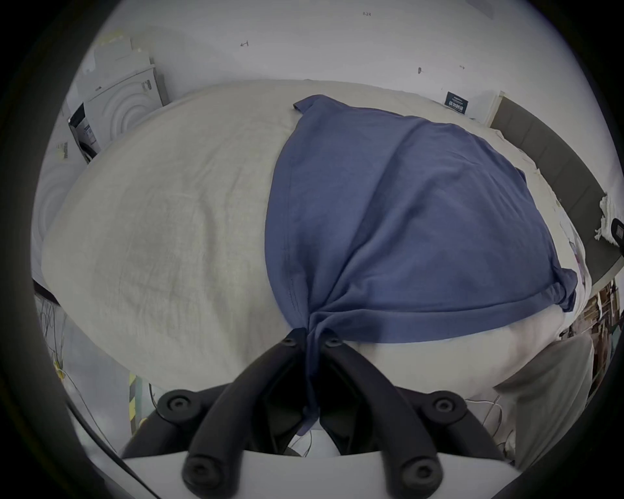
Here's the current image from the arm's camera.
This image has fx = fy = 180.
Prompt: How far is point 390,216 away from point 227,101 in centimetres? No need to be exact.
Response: about 57 centimeters

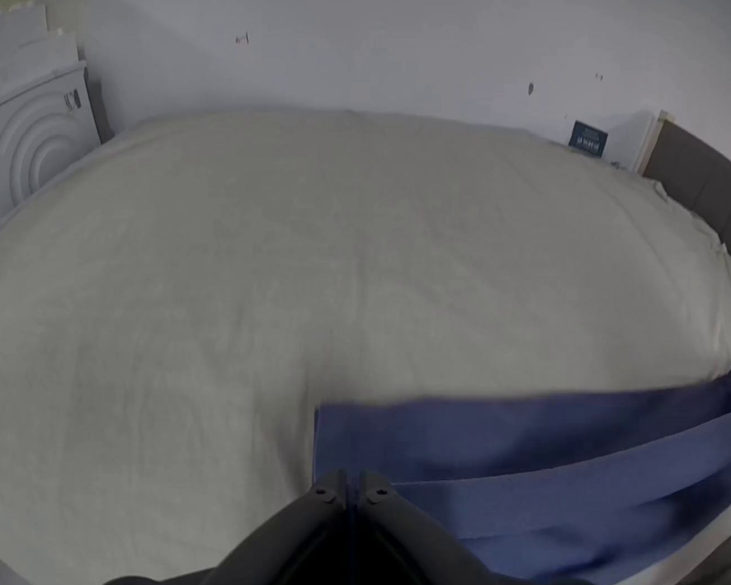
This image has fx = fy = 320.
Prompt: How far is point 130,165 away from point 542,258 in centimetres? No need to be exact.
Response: about 79 centimeters

